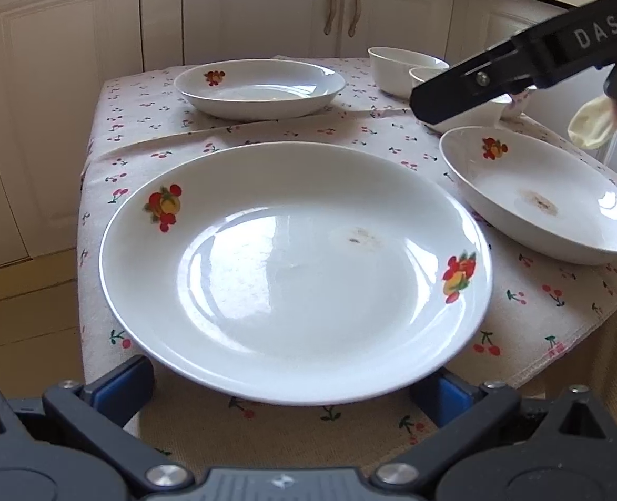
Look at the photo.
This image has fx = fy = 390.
The camera is separated from the point at x=295, y=138 by 33.7 cm.
The vector from the point at x=462, y=26 to the point at x=483, y=177 has a length of 91.7 cm.
Between the point at x=70, y=308 and the point at x=567, y=338, the one lying at greater depth is the point at x=70, y=308.
The point at x=522, y=235 sits 21.0 cm from the camera.
From where the picture was taken, the point at x=462, y=26 is about 93.6 cm away.
